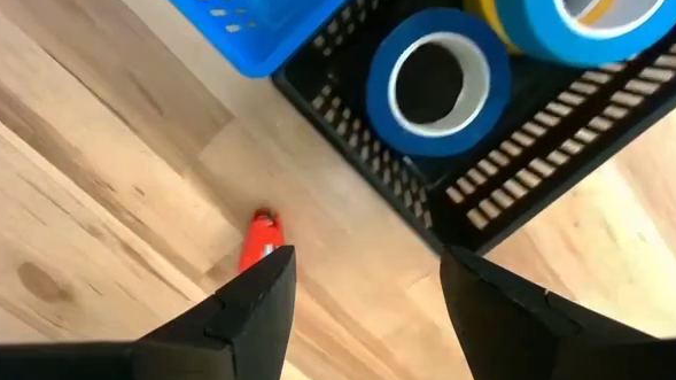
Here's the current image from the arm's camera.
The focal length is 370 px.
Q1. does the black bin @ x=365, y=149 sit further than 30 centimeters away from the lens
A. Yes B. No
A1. B

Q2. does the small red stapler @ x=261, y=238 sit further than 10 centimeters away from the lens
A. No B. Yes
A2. B

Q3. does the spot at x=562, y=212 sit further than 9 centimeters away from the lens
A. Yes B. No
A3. A

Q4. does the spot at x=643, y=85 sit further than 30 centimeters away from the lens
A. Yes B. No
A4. B

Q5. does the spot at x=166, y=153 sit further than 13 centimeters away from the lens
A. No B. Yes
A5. B

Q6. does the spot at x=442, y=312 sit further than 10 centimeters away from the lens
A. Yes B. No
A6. A

